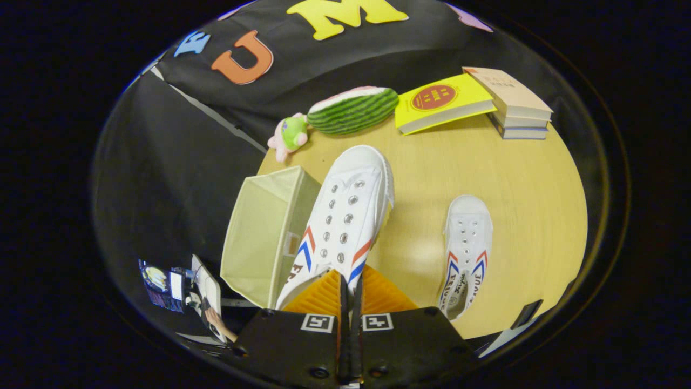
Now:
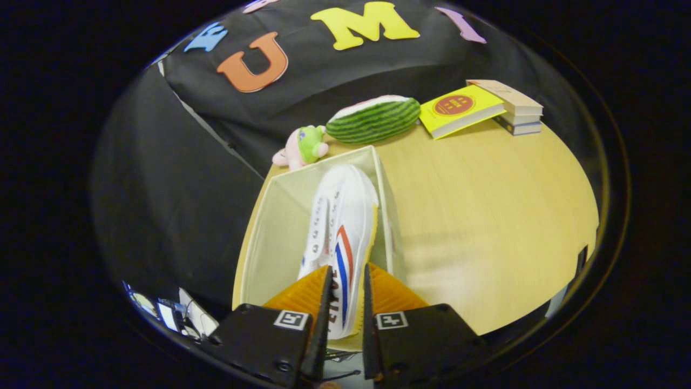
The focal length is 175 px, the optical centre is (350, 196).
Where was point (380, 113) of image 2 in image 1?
[345, 109]
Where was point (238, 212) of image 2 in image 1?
hidden
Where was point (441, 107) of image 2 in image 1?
[419, 99]
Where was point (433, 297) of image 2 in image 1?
hidden
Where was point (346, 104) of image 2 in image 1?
[333, 90]
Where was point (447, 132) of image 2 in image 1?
[416, 128]
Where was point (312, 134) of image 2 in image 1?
[294, 125]
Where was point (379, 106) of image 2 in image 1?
[344, 102]
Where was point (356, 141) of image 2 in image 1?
[330, 132]
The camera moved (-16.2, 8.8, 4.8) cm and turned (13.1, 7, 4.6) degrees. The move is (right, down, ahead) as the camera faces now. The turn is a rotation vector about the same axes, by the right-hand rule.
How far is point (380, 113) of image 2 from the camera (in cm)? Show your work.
In image 1: (345, 109)
Lens distortion: too large to triangulate
Depth ≈ 40.2 cm
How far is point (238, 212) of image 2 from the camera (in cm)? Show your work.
In image 1: hidden, so can't triangulate
Depth ≈ 83.8 cm
